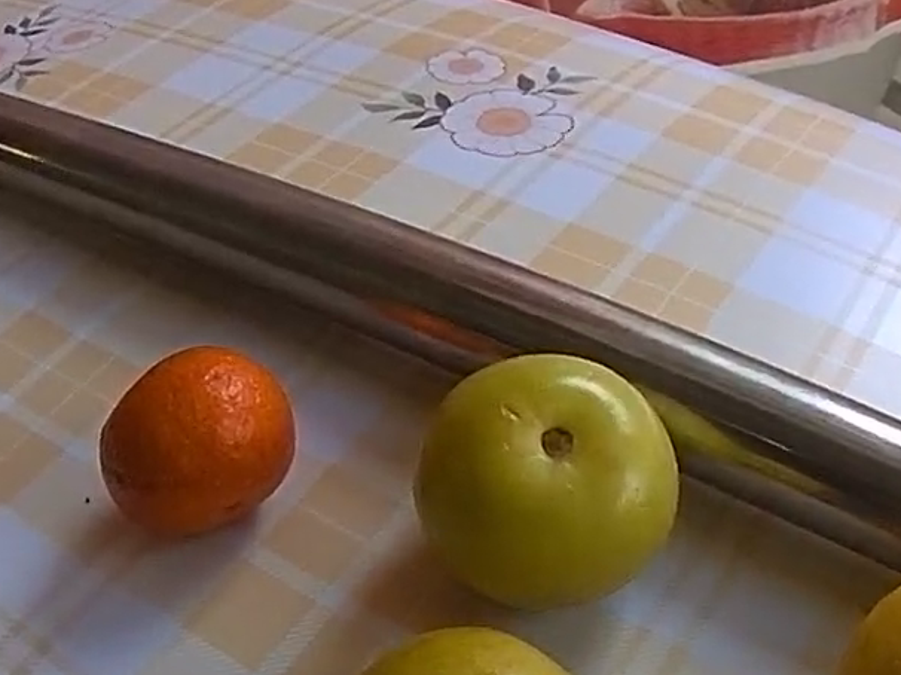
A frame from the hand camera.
Moving the long metal tube which way, left or right, would make it more off-centre in the picture?
Options: right | left
-> right
If the arm carries something sideways from the green apple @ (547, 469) to the long metal tube, which direction does it move across the picture, left or right?
Options: left | right
-> right
Dragging a cursor across the photo from the right edge to the left edge, which would it pass first, the small orange @ (201, 442) or the green apple?
Options: the small orange | the green apple
-> the green apple
